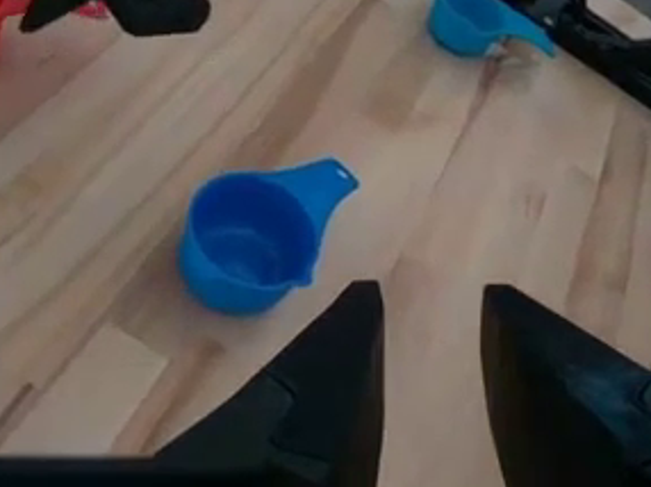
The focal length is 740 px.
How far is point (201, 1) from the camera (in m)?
0.39
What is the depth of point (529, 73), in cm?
74.7
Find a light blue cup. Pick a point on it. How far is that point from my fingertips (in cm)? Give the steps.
Where the fingertips would meet: at (444, 325), depth ≈ 11.0 cm
Light blue cup: at (474, 21), depth ≈ 71.5 cm
Ahead = object depth - fingertip depth = 71.5 - 11.0 = 60.5 cm
Right of the fingertips ≈ 8.6 cm
Down from the fingertips ≈ -18.9 cm
Straight-line distance = sqrt(ahead^2 + right^2 + down^2) = sqrt(60.5^2 + 8.6^2 + (-18.9)^2) = 64.0 cm
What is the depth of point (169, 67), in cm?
54.3
